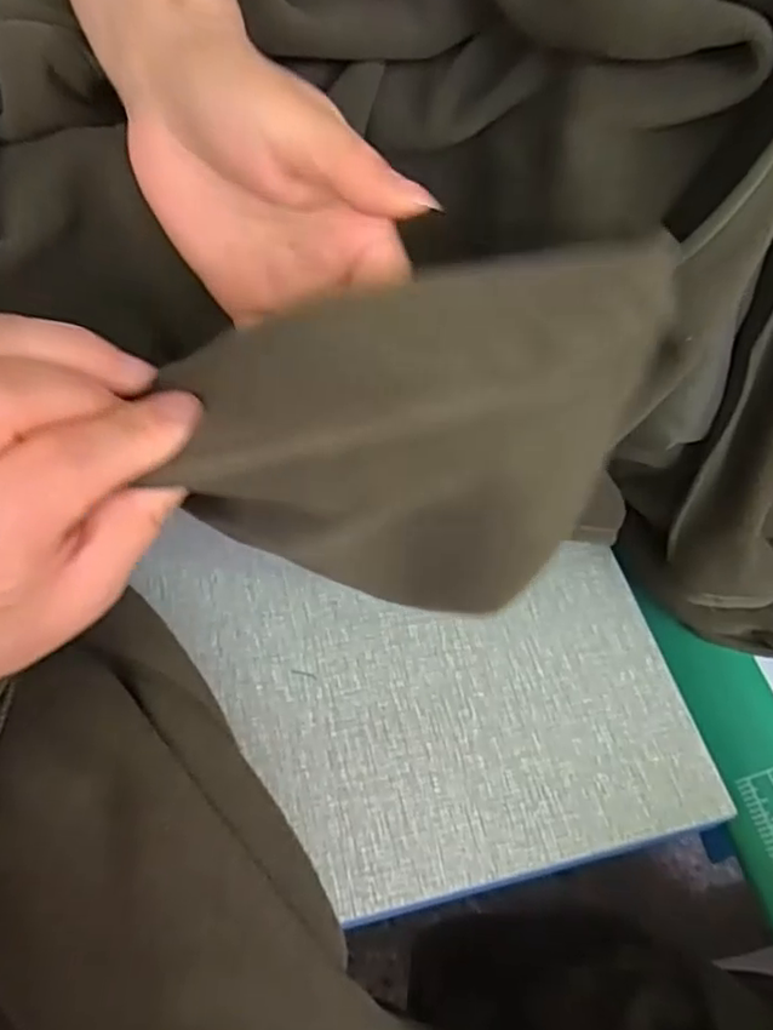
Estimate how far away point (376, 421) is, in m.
0.213
